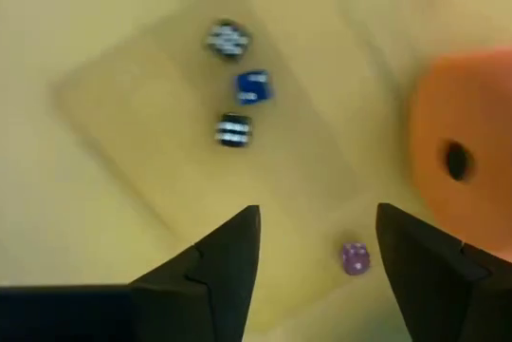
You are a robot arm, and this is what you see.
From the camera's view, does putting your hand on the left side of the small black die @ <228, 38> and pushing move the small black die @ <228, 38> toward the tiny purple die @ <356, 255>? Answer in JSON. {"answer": "yes"}
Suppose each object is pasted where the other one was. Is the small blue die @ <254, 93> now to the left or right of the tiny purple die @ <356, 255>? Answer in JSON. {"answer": "right"}
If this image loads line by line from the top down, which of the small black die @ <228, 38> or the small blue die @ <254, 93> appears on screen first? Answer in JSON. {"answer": "the small black die"}
